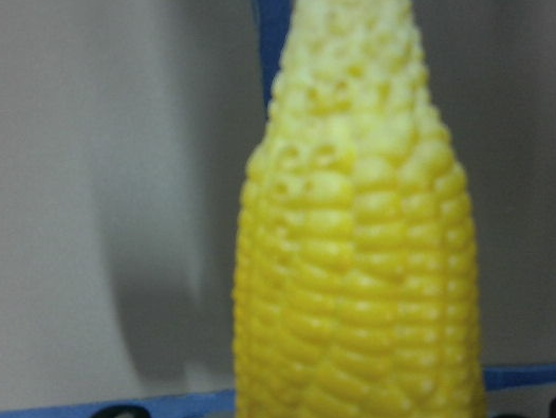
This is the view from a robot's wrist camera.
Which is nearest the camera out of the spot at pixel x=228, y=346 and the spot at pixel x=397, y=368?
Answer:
the spot at pixel x=397, y=368
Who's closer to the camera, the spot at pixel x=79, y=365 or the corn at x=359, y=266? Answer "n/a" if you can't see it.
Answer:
the corn at x=359, y=266
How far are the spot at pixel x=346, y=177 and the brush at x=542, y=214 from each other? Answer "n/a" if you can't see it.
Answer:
n/a
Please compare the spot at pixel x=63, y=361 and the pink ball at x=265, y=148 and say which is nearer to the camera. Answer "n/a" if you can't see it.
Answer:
n/a
